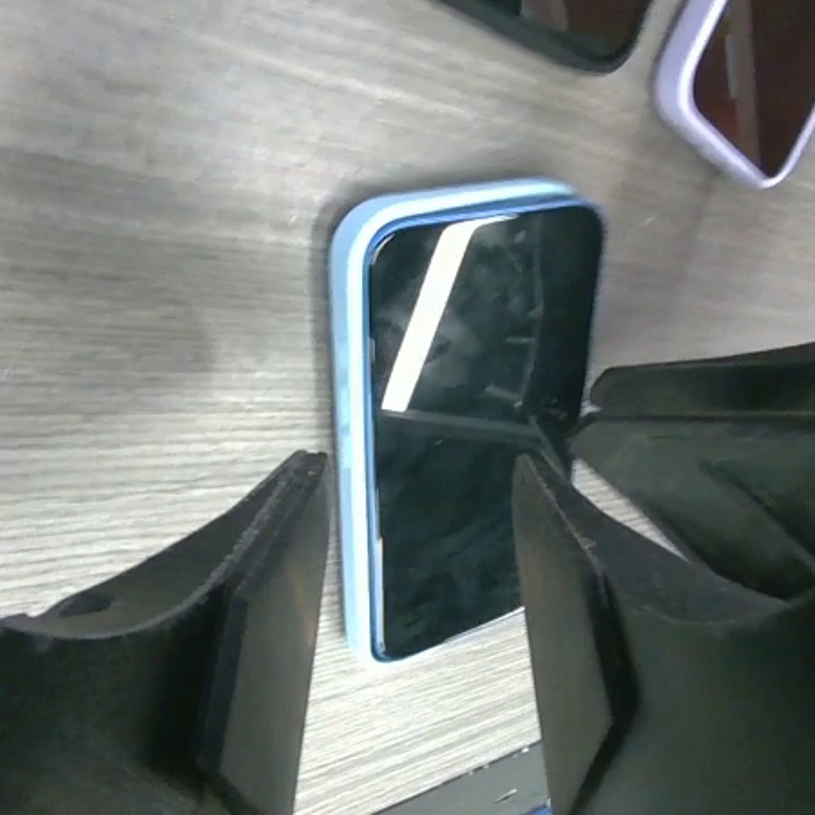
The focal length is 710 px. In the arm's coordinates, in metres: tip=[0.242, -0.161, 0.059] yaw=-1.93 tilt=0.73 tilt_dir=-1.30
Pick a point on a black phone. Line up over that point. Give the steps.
Black phone: pixel (569, 0)
Where the gripper would land: (324, 396)
Error right in the image ≈ 0.066 m
Error up in the image ≈ 0.090 m
Image right, in the arm's axes = (cos(yaw), sin(yaw)) = (cos(-1.93), sin(-1.93)) = (-0.352, -0.936)
Image up, in the arm's axes = (-sin(yaw), cos(yaw)) = (0.936, -0.352)
Move = error right · image right + error up · image up = 0.066 · (-0.352, -0.936) + 0.090 · (0.936, -0.352) = (0.061, -0.093) m
Target = tip + move = (0.242, -0.161) + (0.061, -0.093) = (0.303, -0.254) m
Distance to move = √(0.061² + (-0.093)²) = 0.111 m
Lined up to begin with (within 0.02 m)? 0.111 ≥ 0.02, so no
